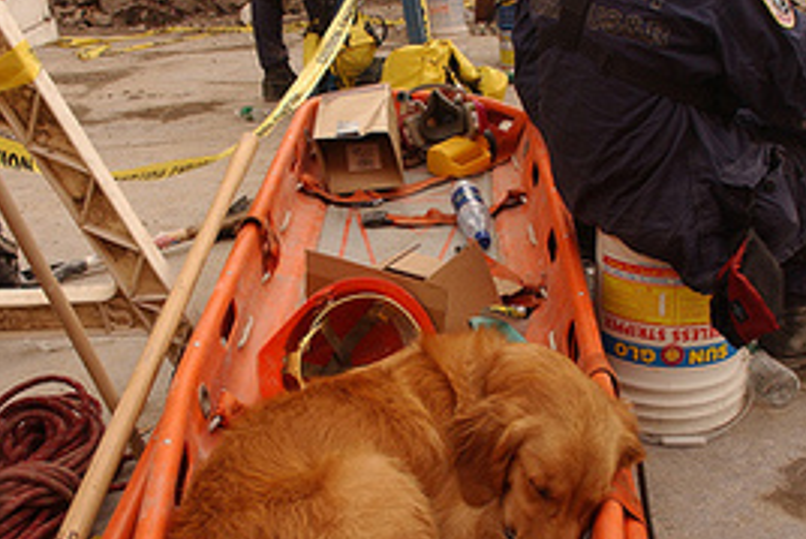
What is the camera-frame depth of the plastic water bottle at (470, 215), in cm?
445.9
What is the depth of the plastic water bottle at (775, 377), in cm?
380.1
